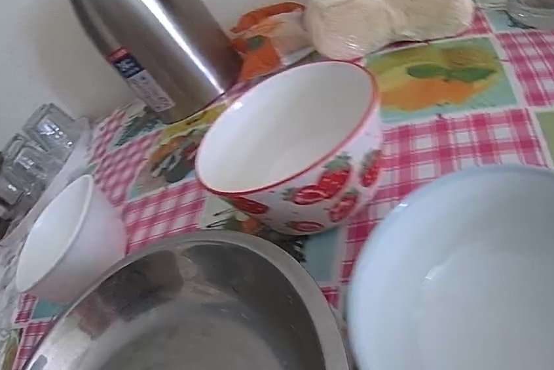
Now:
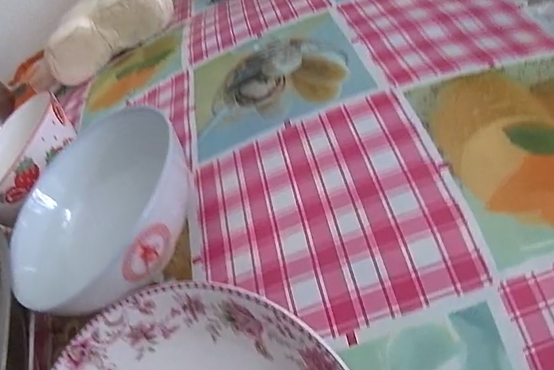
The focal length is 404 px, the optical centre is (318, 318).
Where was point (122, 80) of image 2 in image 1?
[421, 81]
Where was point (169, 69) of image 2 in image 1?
[498, 98]
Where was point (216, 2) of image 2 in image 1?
[522, 28]
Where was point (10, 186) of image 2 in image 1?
[308, 184]
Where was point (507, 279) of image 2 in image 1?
out of view
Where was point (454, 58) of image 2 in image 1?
out of view
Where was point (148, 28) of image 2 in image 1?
[444, 27]
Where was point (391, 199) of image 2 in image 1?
out of view
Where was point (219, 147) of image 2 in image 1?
out of view
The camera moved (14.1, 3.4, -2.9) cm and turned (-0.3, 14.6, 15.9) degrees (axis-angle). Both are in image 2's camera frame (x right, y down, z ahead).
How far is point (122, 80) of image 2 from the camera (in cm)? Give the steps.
In image 1: (421, 81)
Lens distortion: too large to triangulate
Estimated depth ≈ 29.6 cm
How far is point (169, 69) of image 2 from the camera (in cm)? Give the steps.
In image 1: (498, 98)
Lens distortion: too large to triangulate
Estimated depth ≈ 27.3 cm
